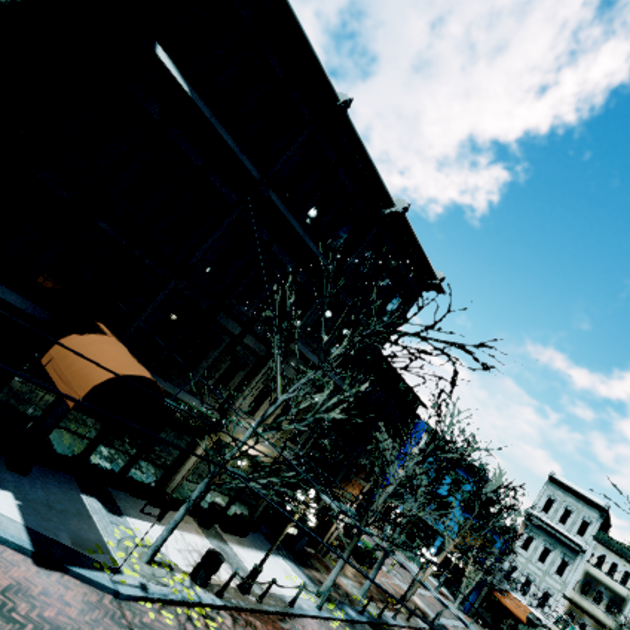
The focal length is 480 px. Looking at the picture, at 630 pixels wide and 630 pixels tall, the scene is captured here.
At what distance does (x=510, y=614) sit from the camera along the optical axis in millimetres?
40528

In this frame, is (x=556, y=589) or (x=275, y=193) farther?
(x=556, y=589)

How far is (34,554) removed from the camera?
1082 cm

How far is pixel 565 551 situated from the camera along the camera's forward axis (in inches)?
1560

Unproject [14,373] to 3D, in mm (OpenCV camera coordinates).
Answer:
(-1719, 330, 2952)

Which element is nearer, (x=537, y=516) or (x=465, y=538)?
(x=465, y=538)

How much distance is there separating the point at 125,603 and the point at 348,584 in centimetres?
1574

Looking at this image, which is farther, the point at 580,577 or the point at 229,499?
the point at 580,577

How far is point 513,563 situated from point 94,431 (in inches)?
1573

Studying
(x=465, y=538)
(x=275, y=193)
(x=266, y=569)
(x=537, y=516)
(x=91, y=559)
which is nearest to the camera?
(x=91, y=559)

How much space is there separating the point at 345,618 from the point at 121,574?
37.0ft

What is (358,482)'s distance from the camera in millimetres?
25882

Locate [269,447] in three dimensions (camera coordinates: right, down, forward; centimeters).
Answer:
(-166, 524, 1938)

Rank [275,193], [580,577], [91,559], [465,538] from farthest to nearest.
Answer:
[580,577], [465,538], [275,193], [91,559]

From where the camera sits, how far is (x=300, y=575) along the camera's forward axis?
2072 cm

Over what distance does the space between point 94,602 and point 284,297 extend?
10.4 metres

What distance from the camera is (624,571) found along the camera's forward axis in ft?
121

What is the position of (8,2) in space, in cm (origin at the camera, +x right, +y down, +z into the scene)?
(-604, -628, 994)

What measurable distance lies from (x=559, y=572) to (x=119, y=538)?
131ft

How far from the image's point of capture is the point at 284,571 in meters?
19.9

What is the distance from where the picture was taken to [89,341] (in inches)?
459

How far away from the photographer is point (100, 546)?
12668mm

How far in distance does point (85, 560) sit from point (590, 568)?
4162cm
